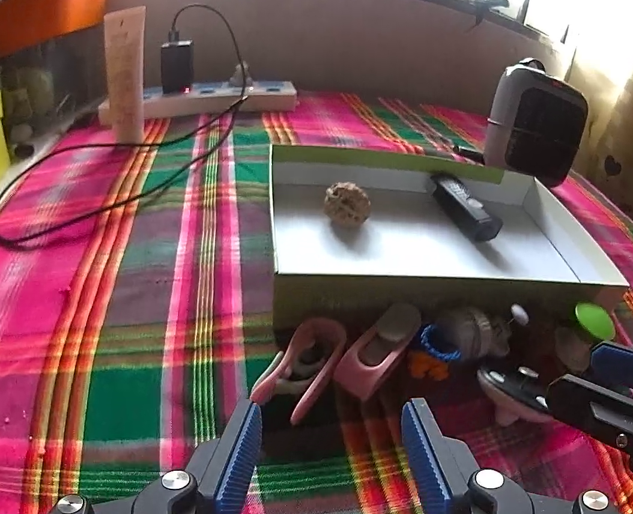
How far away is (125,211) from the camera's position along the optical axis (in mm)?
247

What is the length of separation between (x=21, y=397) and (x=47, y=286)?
7.7cm

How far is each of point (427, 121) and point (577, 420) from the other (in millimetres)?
486

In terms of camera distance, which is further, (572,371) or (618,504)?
(572,371)

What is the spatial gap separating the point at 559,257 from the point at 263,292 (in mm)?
242

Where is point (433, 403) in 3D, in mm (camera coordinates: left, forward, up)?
(-54, 153, -66)

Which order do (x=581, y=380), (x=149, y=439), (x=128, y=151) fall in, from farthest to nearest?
(x=128, y=151) → (x=149, y=439) → (x=581, y=380)

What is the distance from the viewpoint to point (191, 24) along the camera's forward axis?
0.51 metres

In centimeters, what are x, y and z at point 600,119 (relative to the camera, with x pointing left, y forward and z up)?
(-65.2, 63.9, 35.6)

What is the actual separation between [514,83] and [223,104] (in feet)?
1.09

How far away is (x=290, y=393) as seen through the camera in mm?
144

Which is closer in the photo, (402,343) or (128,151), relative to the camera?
(402,343)

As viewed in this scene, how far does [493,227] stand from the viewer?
0.25m

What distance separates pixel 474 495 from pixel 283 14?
2.191 ft

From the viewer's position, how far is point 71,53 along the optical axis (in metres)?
0.42

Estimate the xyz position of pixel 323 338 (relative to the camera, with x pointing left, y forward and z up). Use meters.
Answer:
(-0.003, 0.159, -0.036)

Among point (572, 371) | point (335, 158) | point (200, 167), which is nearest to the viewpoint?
point (572, 371)

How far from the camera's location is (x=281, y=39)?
55.7cm

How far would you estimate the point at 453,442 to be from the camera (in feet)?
0.28

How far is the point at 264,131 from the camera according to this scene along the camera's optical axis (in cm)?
38.2

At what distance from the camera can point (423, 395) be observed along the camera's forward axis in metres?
0.16

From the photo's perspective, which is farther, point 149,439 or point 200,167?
point 200,167

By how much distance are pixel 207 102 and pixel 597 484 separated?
1.661ft
